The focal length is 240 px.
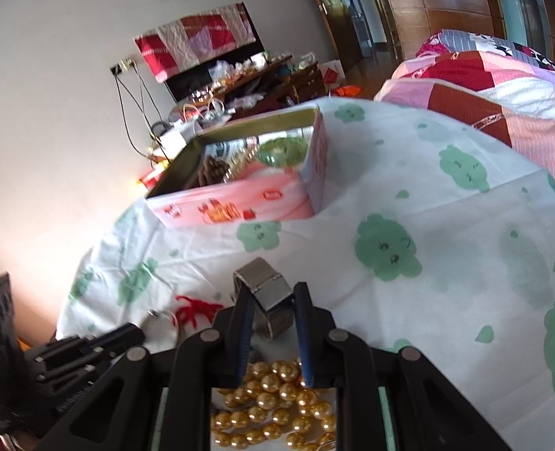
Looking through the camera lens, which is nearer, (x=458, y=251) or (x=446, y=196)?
(x=458, y=251)

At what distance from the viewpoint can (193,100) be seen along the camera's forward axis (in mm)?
1286

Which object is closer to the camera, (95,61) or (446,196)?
(446,196)

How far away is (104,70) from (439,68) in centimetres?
165.9

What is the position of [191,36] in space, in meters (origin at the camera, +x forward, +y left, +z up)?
(1.126, 0.534, 1.206)

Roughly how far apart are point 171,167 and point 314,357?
0.30 m

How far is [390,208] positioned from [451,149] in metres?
0.11

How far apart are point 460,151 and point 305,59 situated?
1844mm

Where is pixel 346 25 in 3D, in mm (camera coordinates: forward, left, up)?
(2442, -1001, 2801)

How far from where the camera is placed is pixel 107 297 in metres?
0.23

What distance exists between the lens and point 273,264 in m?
0.19

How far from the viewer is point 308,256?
0.607 ft

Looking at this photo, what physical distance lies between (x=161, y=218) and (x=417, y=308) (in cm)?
27.3

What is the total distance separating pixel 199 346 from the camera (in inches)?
2.81

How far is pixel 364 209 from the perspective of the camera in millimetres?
196

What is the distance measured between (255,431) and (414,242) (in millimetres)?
161

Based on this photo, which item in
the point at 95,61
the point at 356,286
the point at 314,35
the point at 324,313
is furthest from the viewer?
the point at 314,35

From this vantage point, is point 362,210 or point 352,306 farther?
point 362,210

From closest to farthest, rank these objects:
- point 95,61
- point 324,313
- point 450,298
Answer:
point 324,313, point 450,298, point 95,61

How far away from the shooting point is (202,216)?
247mm

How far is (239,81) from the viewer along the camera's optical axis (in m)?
1.21

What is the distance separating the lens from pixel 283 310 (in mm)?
122

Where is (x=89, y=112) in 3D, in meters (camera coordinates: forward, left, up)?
(0.986, 1.094, 0.670)
